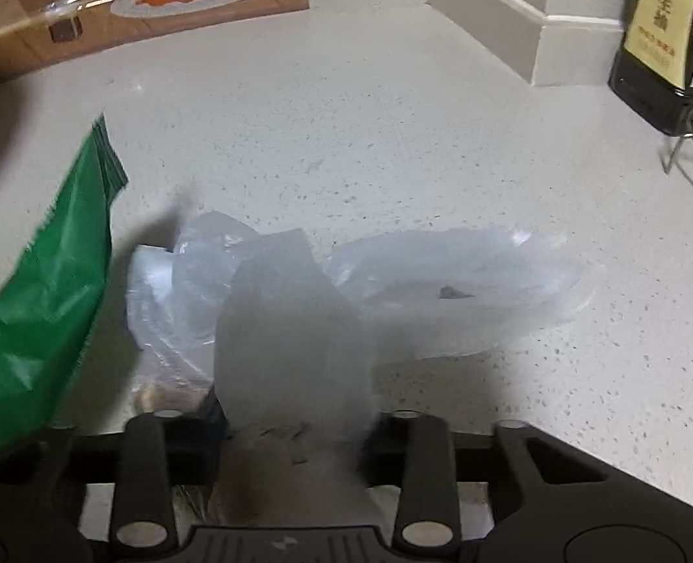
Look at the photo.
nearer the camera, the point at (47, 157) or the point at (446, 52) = point at (47, 157)
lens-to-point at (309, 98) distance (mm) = 322
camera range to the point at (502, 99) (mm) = 330
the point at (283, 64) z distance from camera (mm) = 359
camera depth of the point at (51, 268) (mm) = 140
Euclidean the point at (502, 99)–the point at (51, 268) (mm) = 316
